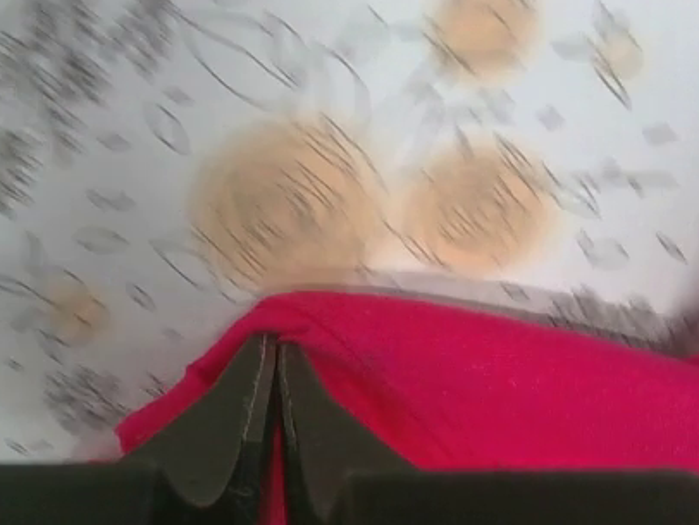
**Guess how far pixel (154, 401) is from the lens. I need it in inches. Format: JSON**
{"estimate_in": 6.0}

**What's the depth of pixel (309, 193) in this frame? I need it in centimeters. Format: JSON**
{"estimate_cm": 14.3}

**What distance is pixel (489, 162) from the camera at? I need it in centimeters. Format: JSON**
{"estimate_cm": 14.7}

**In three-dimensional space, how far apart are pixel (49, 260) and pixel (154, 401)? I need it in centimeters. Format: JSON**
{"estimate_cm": 4.0}

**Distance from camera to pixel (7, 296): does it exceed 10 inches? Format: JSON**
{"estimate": false}

